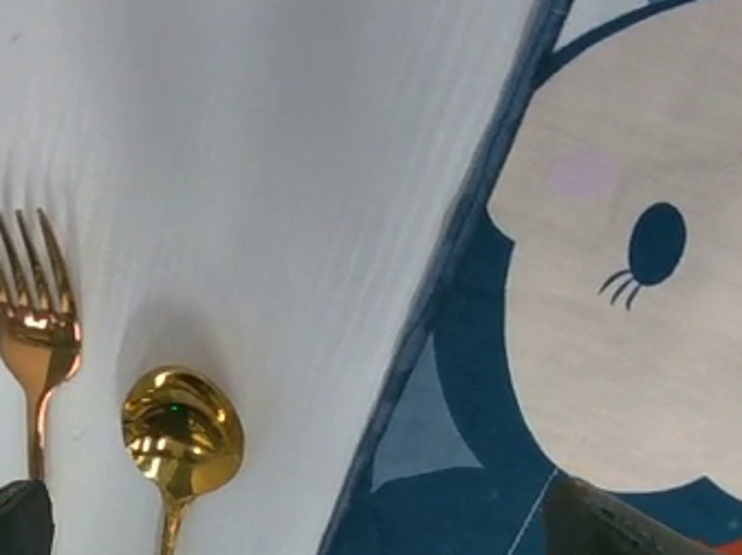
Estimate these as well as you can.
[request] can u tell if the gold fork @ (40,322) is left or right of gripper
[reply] left
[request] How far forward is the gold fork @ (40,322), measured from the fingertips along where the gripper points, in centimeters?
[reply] approximately 8.4 centimeters
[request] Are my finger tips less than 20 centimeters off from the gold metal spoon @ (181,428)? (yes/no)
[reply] yes
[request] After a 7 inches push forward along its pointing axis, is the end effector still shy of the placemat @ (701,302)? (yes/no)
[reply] no
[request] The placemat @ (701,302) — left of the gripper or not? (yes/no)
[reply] no
